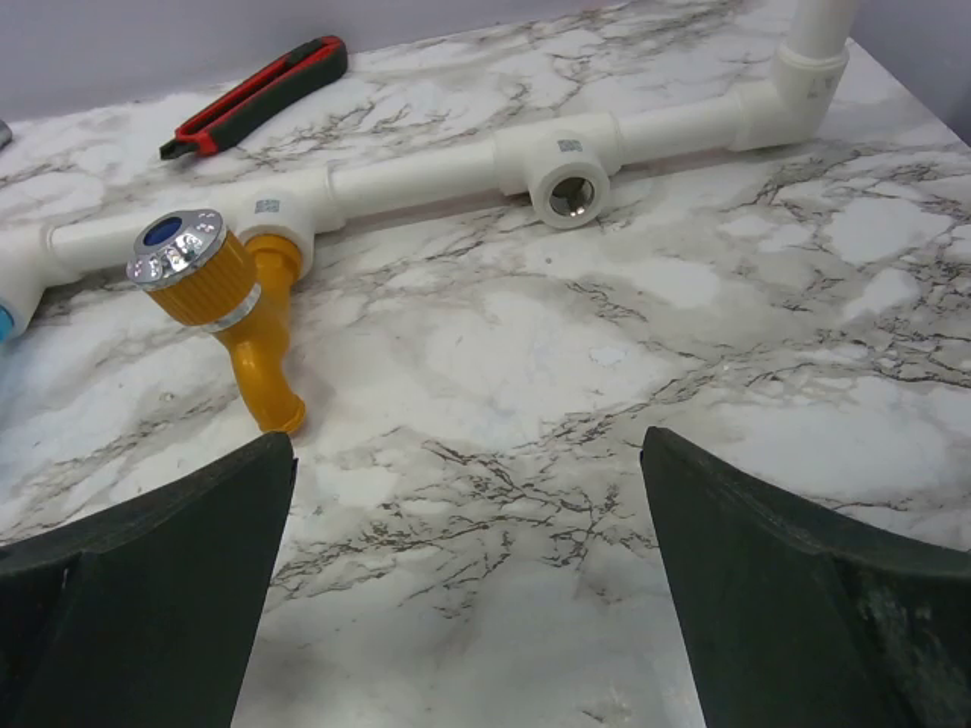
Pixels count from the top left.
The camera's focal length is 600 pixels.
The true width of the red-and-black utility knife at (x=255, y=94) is three centimetres.
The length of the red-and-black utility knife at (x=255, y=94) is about fifteen centimetres.
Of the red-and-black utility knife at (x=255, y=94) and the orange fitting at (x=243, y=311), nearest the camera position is the orange fitting.
